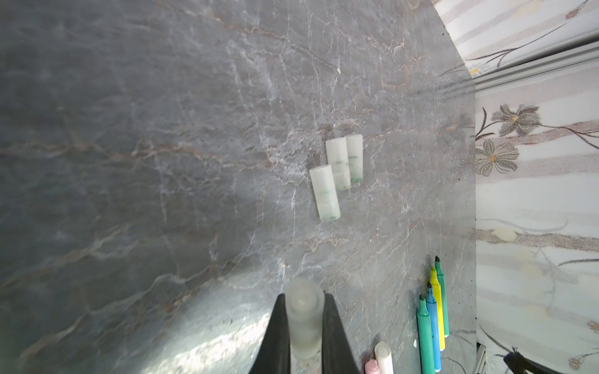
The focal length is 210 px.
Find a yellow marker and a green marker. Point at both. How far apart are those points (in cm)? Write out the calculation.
Yellow marker: pixel (435, 283), depth ≈ 30.2 cm
Green marker: pixel (437, 261), depth ≈ 31.7 cm
Gap in the image plane ≈ 2.8 cm
Depth gap = 31.7 - 30.2 = 1.5 cm
Total distance = √(gap in the image plane² + depth gap²) = √(2.8² + 1.5²) = 3.2 cm
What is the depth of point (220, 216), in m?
0.107
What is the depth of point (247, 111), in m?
0.117
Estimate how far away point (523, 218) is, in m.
0.564
